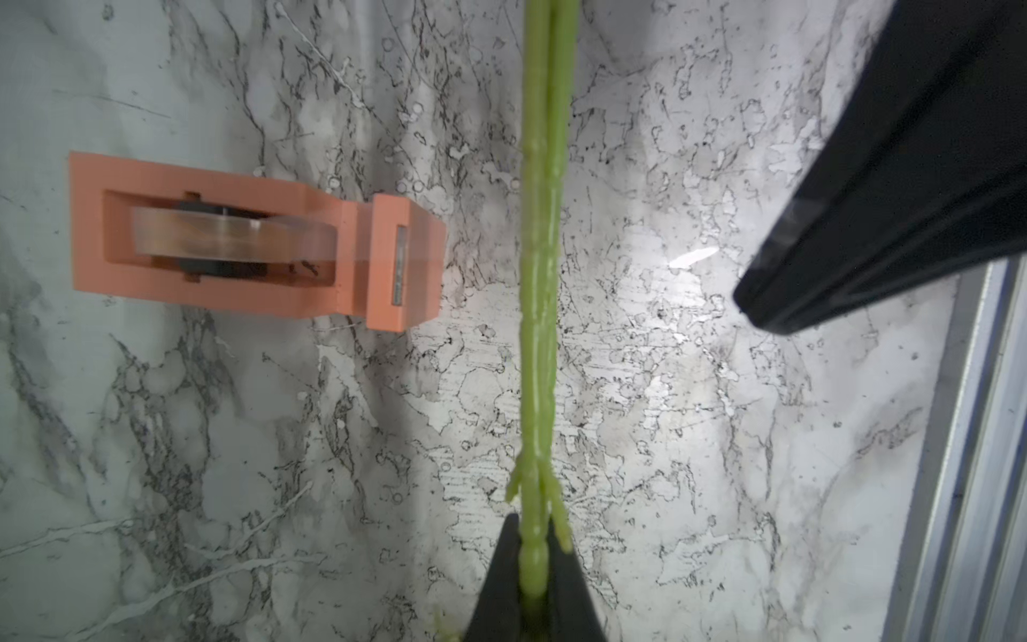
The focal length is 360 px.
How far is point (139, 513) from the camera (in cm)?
18.2
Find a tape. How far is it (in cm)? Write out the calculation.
Location: (249, 249)
Opposite edges: (231, 261), (234, 216)
Span in the image = sqrt((234 - 231)^2 + (261 - 216)^2) = 45 px
Physical span ≈ 1.4 cm
Depth = focal length * physical span / span in the image = 360 * 1.4 / 45 = 11.2 cm
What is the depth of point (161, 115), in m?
0.16
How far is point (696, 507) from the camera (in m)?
0.19
